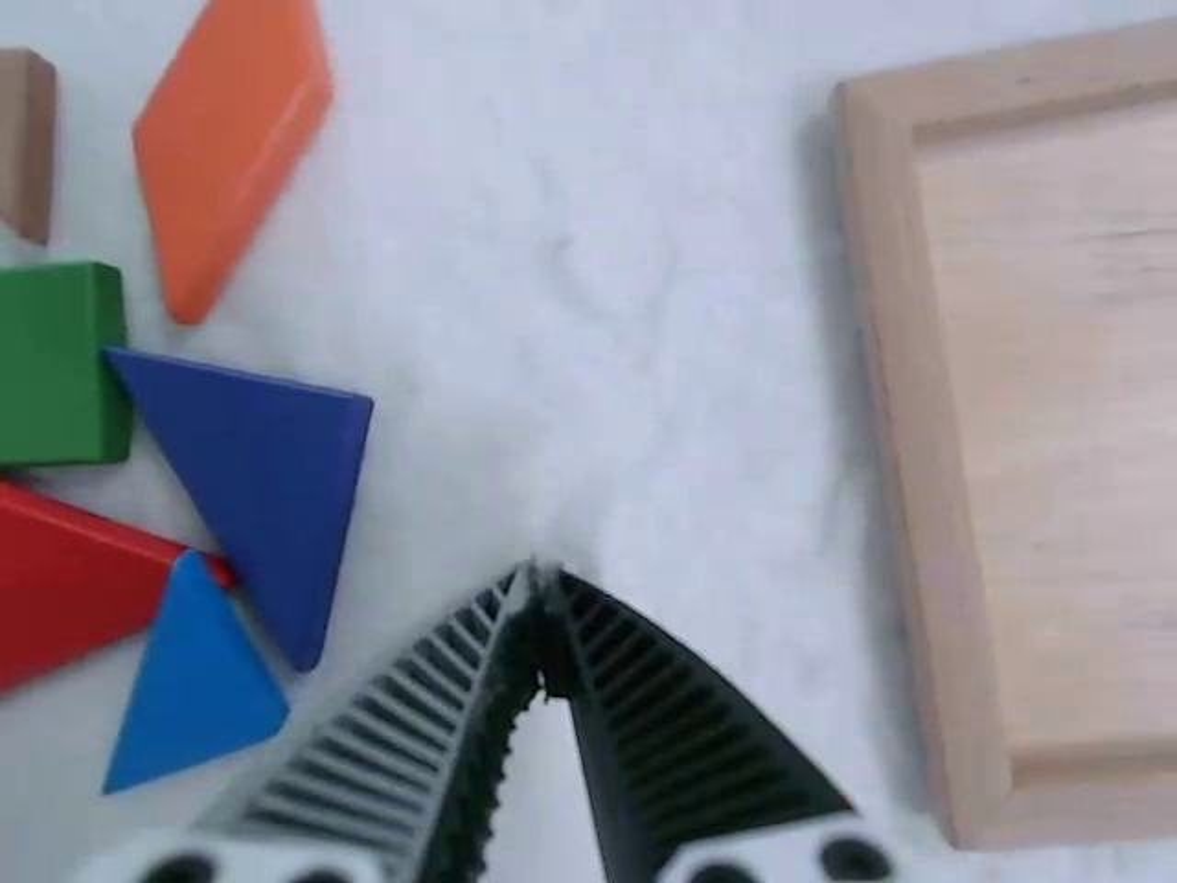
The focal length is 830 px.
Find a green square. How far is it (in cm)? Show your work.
Location: (57, 361)
Opposite edges: (67, 262), (67, 464)
Apparent size = 464 − 262 = 202 px
Physical size ≈ 3.6 cm
Depth = focal length × physical size / apparent size = 830 × 3.6 / 202 = 14.8 cm
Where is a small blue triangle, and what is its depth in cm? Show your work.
Location: (190, 685)
Opposite edges: (140, 669), (285, 715)
Apparent size = √((285 − 140)² + (715 − 669)²) = 152 px
Physical size ≈ 2.5 cm
Depth = focal length × physical size / apparent size = 830 × 2.5 / 152 = 13.7 cm
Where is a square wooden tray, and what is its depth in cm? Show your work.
Location: (885, 387)
Opposite edges: (1005, 50), (1005, 847)
Apparent size = 847 − 50 = 797 px
Physical size ≈ 12.7 cm
Depth = focal length × physical size / apparent size = 830 × 12.7 / 797 = 13.2 cm
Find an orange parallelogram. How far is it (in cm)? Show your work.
Location: (232, 142)
Opposite edges: (148, 101), (286, 185)
Apparent size = √((286 − 148)² + (185 − 101)²) = 162 px
Physical size ≈ 2.7 cm
Depth = focal length × physical size / apparent size = 830 × 2.7 / 162 = 13.8 cm
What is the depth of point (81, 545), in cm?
14.1
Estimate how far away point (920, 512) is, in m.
0.136
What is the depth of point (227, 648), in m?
0.139
